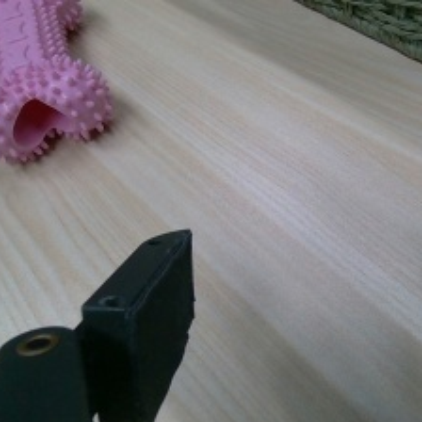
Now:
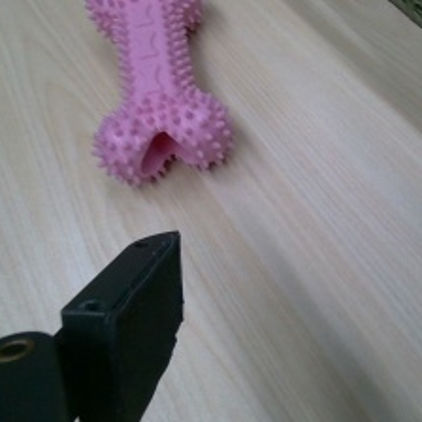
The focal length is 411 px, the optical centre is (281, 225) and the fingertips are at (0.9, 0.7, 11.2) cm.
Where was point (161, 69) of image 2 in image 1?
[30, 48]
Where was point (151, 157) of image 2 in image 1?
[27, 130]
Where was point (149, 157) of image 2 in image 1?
[24, 128]
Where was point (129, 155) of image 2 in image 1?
out of view
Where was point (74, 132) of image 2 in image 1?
out of view
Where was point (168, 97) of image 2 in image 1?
[36, 67]
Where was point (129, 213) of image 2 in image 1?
[12, 193]
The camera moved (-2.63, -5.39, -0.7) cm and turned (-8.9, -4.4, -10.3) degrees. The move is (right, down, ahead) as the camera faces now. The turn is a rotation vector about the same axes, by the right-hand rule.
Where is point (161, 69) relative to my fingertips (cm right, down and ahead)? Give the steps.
In image 1: (30, 48)
Lens distortion: small
Without the rotation = (30, 48) rotated by (8.9, 4.4, 10.3) degrees = (93, -67)
Disparity in y = -67 - 69 = -136 px
Pixels from centre = -67 - 225 = -292 px
Depth = (focal length × move down - pixels from centre × move ahead) / disparity = (411 × (-5.39) - (-292) × (-0.7)) / (-136) = (-2215.29 - 204.4) / (-136) = -2419.69 / (-136) = 17.8 cm
Right of the camera = (x - centre x) × depth / focal length = (161 - 281) × 17.8 / 411 = -5.2 cm
Down from the camera = (y - centre y) × depth / focal length = (69 - 225) × 17.8 / 411 = -6.8 cm
Offset = (right, down, depth) - fingertips = (-5.2, -6.8, 17.8) - (0.9, 0.7, 11.2) = (-6.1, -7.5, 6.6) cm
Between the fingers? no
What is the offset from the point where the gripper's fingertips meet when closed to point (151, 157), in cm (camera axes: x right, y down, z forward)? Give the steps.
In image 1: (27, 130)
Lens distortion: small
Without the rotation = (27, 130) rotated by (8.9, 4.4, 10.3) degrees = (82, 23)
Disparity in y = 23 - 157 = -134 px
Pixels from centre = 23 - 225 = -202 px
Depth = (focal length × move down - pixels from centre × move ahead) / disparity = (411 × (-5.39) - (-202) × (-0.7)) / (-134) = (-2215.29 - 141.4) / (-134) = -2356.69 / (-134) = 17.6 cm
Right of the camera = (x - centre x) × depth / focal length = (151 - 281) × 17.6 / 411 = -5.6 cm
Down from the camera = (y - centre y) × depth / focal length = (157 - 225) × 17.6 / 411 = -2.9 cm
Offset = (right, down, depth) - fingertips = (-5.6, -2.9, 17.6) - (0.9, 0.7, 11.2) = (-6.5, -3.6, 6.4) cm
Between the fingers? no
